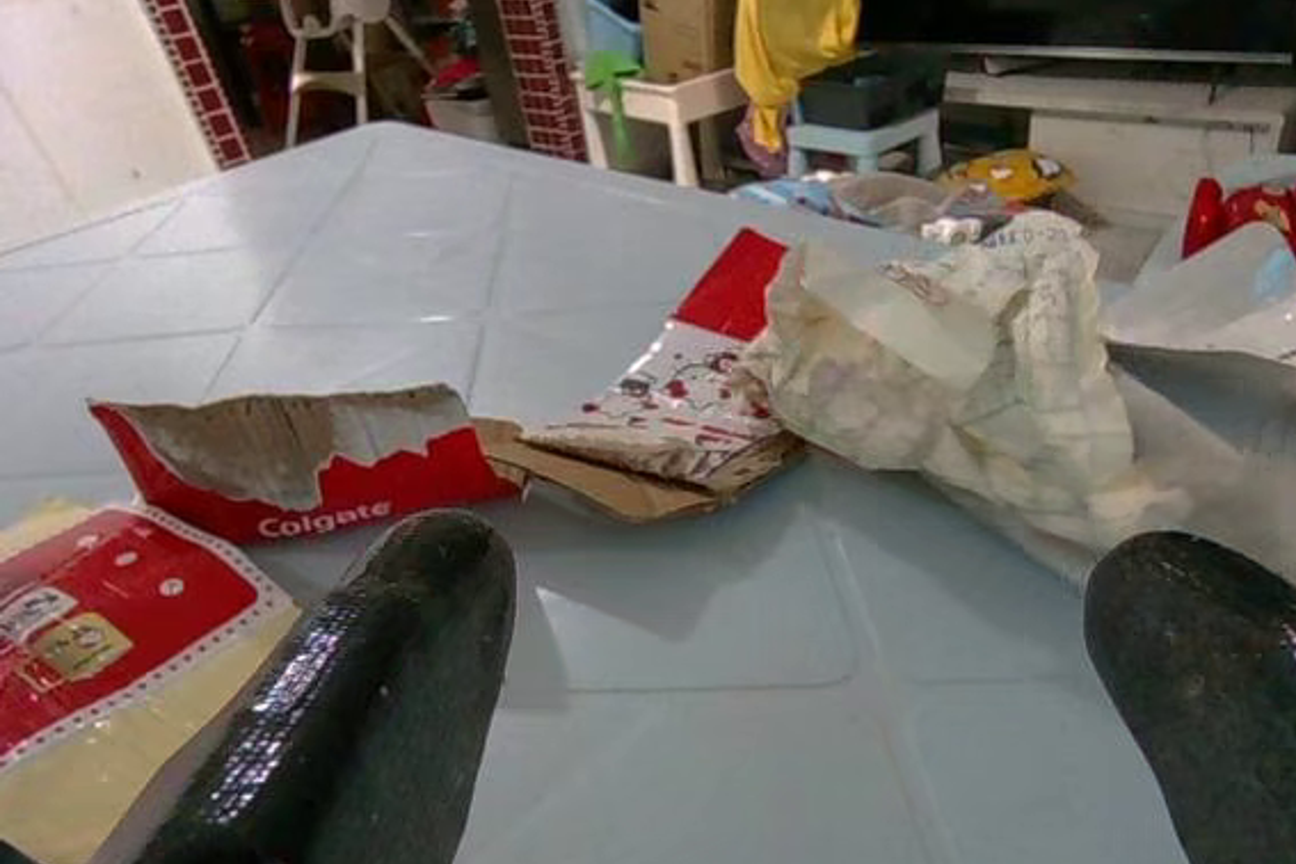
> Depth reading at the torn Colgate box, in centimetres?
27.0 cm
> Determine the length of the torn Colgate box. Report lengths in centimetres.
10.8 cm
